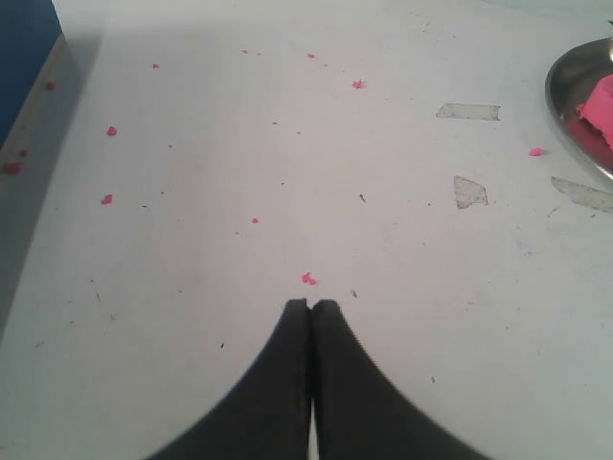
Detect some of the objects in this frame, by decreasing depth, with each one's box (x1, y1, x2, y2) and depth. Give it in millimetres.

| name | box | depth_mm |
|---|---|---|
| metal bowl | [546, 38, 613, 179] | 377 |
| gray tape piece | [436, 104, 501, 121] | 369 |
| pink sponge | [577, 75, 613, 150] | 313 |
| gray tape piece | [454, 175, 488, 210] | 305 |
| gray tape piece | [551, 176, 613, 213] | 304 |

